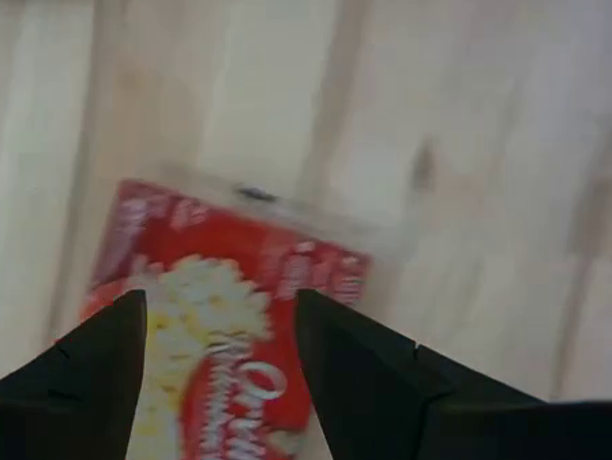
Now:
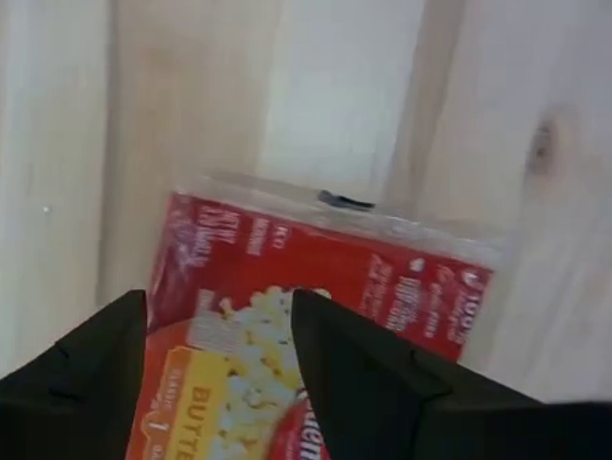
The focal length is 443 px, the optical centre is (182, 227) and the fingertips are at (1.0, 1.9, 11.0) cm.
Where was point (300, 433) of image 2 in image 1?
[210, 384]
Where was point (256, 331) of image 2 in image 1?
[178, 291]
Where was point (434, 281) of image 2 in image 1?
[321, 260]
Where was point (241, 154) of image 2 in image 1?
[184, 155]
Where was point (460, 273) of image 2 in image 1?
[343, 256]
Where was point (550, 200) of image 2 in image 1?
[430, 206]
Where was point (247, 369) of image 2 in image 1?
[170, 323]
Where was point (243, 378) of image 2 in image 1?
[166, 332]
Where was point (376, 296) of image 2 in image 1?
[272, 268]
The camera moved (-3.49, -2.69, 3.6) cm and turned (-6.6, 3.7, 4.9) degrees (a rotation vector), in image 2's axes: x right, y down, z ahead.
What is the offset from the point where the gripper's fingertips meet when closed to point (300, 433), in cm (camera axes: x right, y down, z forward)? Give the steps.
Same point in image 1: (210, 384)
Lens distortion: small
With the camera's turn undone = (210, 384) rotated by (6.6, -3.7, -4.9) degrees = (192, 327)
Parallax in x = 192 - 300 = -108 px
Pixels from centre = 192 - 182 = 10 px
Depth = (focal length * move right - pixels from centre * move ahead) / parallax = (443 * (-3.49) - 10 * 3.6) / (-108) = (-1546.07 - 36) / (-108) = -1582.07 / (-108) = 14.6 cm
Right of the camera = (x - centre x) * depth / focal length = (300 - 182) * 14.6 / 443 = 3.9 cm
Down from the camera = (y - centre y) * depth / focal length = (433 - 227) * 14.6 / 443 = 6.8 cm
From the fingertips = (right, down, depth) - fingertips = (3.9, 6.8, 14.6) - (1.0, 1.9, 11.0) = (2.9, 4.9, 3.6) cm
Between the fingers? no
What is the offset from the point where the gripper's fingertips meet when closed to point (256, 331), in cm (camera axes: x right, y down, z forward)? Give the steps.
Same point in image 1: (178, 291)
Lens distortion: small
With the camera's turn undone = (178, 291) rotated by (6.6, -3.7, -4.9) degrees = (153, 241)
Parallax in x = 153 - 256 = -103 px
Pixels from centre = 153 - 182 = -29 px
Depth = (focal length * move right - pixels from centre * move ahead) / parallax = (443 * (-3.49) - (-29) * 3.6) / (-103) = (-1546.07 - (-104.4)) / (-103) = -1441.67 / (-103) = 14.0 cm
Right of the camera = (x - centre x) * depth / focal length = (256 - 182) * 14.0 / 443 = 2.3 cm
Down from the camera = (y - centre y) * depth / focal length = (331 - 227) * 14.0 / 443 = 3.3 cm
From the fingertips = (right, down, depth) - fingertips = (2.3, 3.3, 14.0) - (1.0, 1.9, 11.0) = (1.3, 1.4, 3.0) cm
Between the fingers? no
